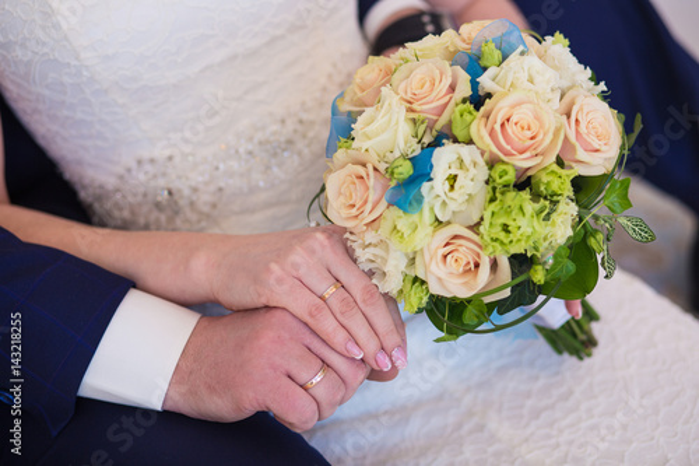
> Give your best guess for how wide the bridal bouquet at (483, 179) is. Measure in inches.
It measures about 9.2 in.
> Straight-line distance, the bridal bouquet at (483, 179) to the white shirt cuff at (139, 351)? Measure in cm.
About 30.0 cm.
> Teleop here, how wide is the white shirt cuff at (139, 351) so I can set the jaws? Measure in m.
It's about 0.062 m across.
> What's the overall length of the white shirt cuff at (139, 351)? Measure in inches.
I'd put the white shirt cuff at (139, 351) at 3.6 in.
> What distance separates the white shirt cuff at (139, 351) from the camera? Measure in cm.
I'd say 61.6 cm.
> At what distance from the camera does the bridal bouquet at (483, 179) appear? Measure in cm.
Roughly 52.0 cm from the viewpoint.
